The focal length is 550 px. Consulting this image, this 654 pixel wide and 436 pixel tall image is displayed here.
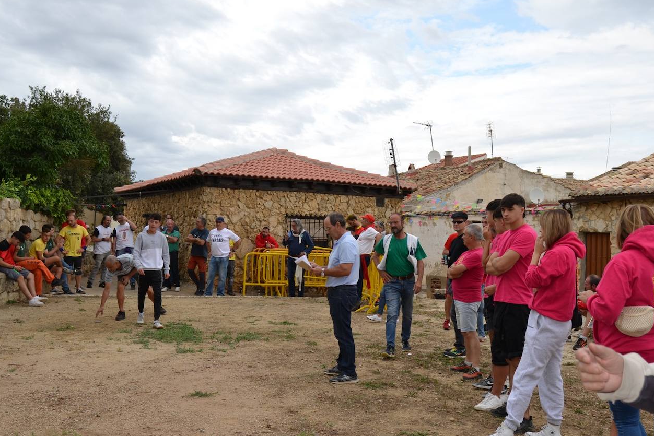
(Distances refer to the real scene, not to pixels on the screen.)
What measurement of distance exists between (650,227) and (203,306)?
8.97 metres

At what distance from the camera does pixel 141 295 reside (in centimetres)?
852

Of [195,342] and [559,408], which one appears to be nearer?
[559,408]

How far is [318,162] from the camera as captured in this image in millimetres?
18790

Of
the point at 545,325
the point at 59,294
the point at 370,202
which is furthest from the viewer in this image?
the point at 370,202

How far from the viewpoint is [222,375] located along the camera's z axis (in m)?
5.95

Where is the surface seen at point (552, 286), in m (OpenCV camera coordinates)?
(1.64, 0.50, 4.02)

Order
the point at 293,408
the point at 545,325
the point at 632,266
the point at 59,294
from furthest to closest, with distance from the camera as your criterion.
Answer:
the point at 59,294, the point at 293,408, the point at 545,325, the point at 632,266

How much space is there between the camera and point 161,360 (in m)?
6.54

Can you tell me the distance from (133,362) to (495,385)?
13.3ft

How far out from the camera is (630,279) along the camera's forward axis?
10.5 feet

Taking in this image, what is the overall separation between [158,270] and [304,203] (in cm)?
843

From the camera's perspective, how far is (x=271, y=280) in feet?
47.3

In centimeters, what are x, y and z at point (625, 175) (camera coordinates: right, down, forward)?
(725, -103, 1353)

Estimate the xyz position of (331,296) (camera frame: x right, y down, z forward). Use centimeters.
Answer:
(5, 85, 593)

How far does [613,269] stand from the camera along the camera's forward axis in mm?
3244

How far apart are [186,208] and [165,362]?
10.6 meters

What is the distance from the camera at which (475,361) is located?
20.2ft

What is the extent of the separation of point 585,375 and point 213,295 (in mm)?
12183

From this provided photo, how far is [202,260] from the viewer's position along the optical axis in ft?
43.3

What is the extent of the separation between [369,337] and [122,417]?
4538mm

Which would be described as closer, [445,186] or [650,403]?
[650,403]

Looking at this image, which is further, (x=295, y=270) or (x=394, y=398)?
(x=295, y=270)
